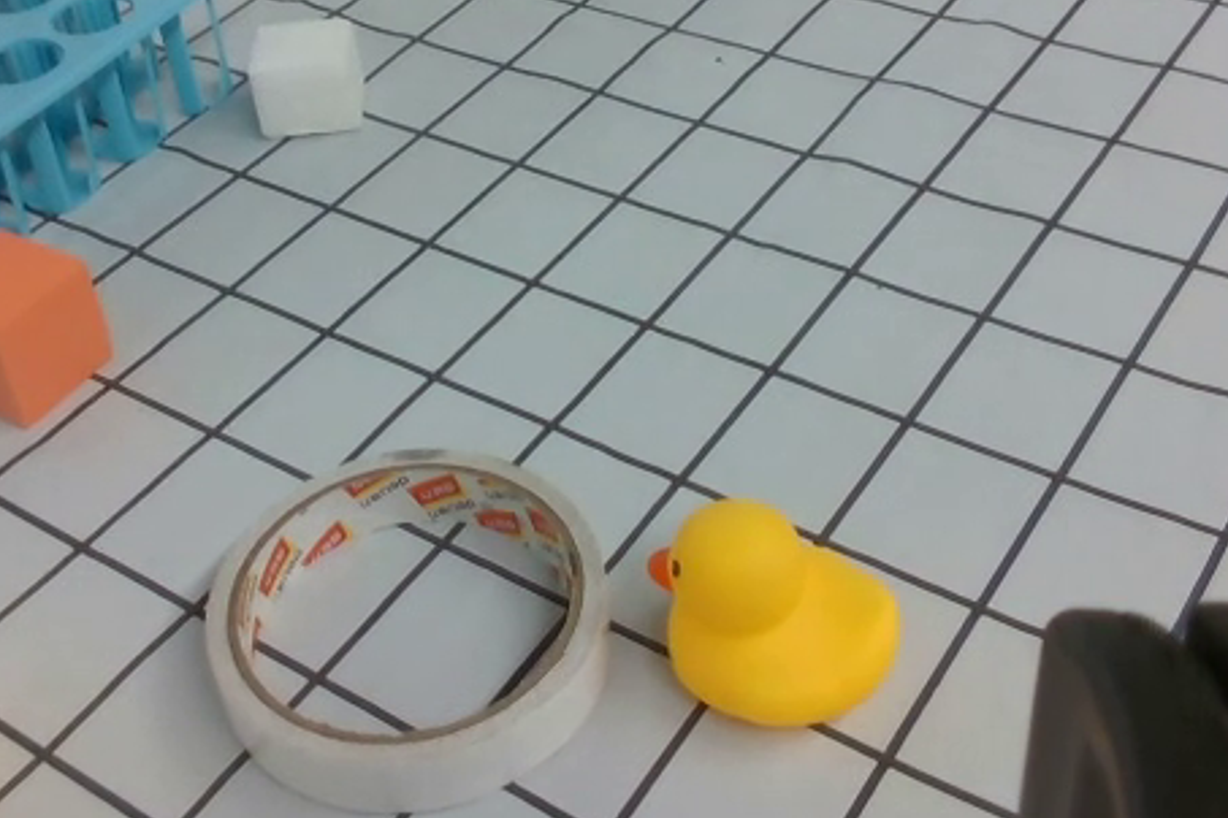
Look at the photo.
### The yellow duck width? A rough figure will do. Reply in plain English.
roughly 0.05 m

